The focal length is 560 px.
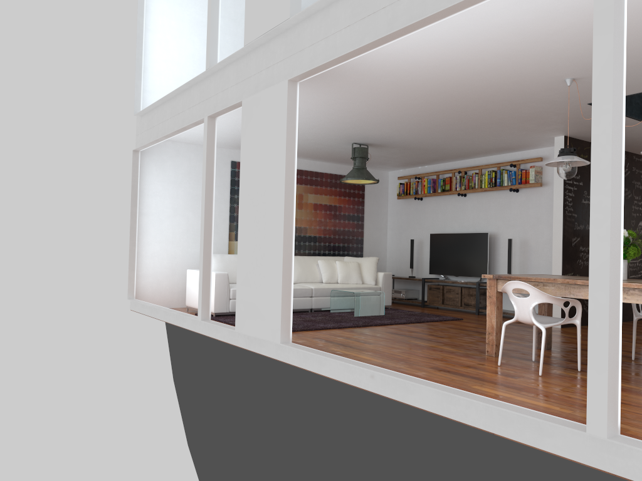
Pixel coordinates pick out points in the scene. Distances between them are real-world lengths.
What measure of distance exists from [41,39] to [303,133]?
4.12m

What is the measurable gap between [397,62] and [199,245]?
194 inches

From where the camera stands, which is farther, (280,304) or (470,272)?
(470,272)

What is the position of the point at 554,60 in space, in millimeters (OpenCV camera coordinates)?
(1897, -1464, 4517)

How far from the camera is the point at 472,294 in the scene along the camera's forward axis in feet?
28.5

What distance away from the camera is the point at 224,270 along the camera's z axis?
7878 millimetres

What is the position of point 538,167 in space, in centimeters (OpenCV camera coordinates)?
(314, -106, 804)

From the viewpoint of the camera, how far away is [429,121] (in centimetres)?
667

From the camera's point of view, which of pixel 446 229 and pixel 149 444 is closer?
pixel 149 444

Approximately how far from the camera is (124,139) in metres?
9.42

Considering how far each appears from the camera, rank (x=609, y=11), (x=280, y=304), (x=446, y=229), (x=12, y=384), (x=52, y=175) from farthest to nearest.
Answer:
(x=446, y=229), (x=52, y=175), (x=12, y=384), (x=280, y=304), (x=609, y=11)

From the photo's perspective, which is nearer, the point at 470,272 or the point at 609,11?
the point at 609,11

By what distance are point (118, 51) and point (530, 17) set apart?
7.22 metres

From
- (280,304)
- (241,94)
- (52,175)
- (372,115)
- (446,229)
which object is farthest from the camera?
(446,229)

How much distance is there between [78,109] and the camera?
28.9 feet

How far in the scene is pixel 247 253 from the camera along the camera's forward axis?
191 inches

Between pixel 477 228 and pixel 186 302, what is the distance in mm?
4715

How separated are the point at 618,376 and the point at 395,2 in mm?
2541

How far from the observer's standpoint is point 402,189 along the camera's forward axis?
33.6 feet

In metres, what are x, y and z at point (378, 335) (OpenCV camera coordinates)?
(0.63, 1.04, 6.11)

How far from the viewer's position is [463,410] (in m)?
2.99

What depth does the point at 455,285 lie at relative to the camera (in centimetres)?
936

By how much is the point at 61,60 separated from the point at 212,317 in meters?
4.67
